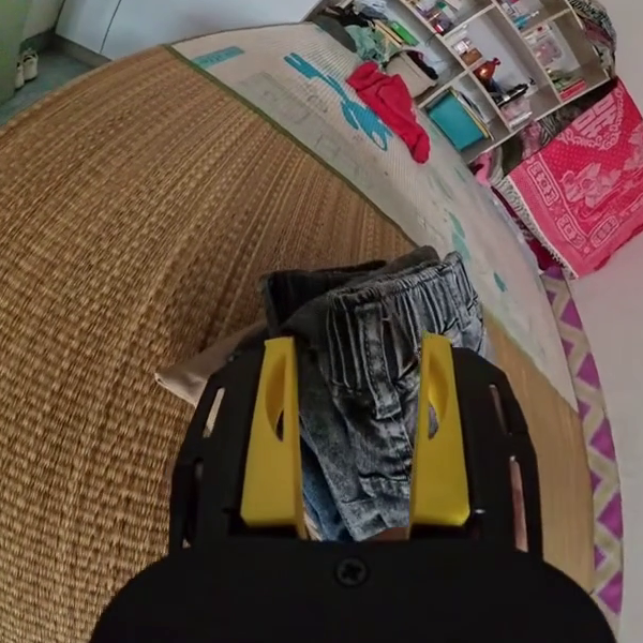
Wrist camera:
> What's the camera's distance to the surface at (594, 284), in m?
1.672 meters
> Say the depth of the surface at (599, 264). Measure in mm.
1680 millimeters
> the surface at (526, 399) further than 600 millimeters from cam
yes
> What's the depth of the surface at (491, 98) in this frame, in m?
1.506 meters
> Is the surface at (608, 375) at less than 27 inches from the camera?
no
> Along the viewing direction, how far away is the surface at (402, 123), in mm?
1142 millimeters
